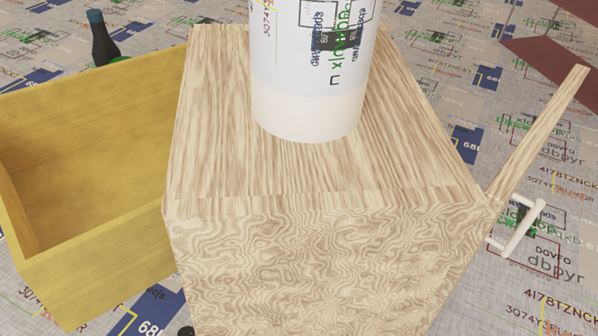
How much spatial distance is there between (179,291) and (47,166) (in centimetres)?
42.0

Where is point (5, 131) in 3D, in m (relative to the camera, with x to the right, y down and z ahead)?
(-0.543, -0.067, 0.763)

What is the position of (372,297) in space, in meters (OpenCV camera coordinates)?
(0.062, 0.109, 0.343)

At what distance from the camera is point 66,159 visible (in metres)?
0.858

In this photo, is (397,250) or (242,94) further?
(242,94)

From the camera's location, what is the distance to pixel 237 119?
12.43 inches

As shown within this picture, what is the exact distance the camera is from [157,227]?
59.4 cm

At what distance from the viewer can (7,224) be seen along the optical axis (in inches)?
20.97

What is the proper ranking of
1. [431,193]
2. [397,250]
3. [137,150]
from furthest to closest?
[137,150] → [397,250] → [431,193]

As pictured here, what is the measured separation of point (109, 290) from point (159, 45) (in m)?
0.841

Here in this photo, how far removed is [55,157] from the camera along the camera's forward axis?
33.65 inches

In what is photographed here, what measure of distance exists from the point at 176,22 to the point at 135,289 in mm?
974

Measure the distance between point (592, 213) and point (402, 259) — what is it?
74.1 cm

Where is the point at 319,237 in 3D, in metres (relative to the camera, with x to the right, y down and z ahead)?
(0.014, 0.047, 0.275)

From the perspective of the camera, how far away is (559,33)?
4.745 feet

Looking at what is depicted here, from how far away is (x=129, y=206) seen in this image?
77.8cm

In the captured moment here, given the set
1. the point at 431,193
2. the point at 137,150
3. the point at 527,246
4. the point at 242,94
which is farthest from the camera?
the point at 137,150

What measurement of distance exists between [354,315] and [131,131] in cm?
74.5

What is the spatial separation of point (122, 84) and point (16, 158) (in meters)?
0.248

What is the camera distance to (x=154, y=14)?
4.527 feet

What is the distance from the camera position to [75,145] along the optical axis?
867 millimetres

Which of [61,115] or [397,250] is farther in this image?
[61,115]

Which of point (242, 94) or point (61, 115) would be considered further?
point (61, 115)
